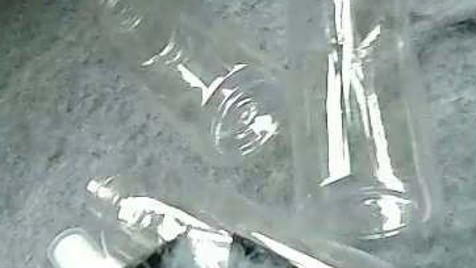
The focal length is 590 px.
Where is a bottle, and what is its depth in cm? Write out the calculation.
Position in the image: (363, 162)
Opposite edges: (288, 94), (420, 82)
Size in pixels = sqrt((420 - 288)^2 + (94 - 82)^2) = 133 px
Actual size: about 4.9 cm
Depth = focal length * actual size / size in pixels = 590 * 4.9 / 133 = 21.7 cm
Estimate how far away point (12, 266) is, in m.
0.253
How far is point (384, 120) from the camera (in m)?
0.208
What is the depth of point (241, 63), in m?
0.253
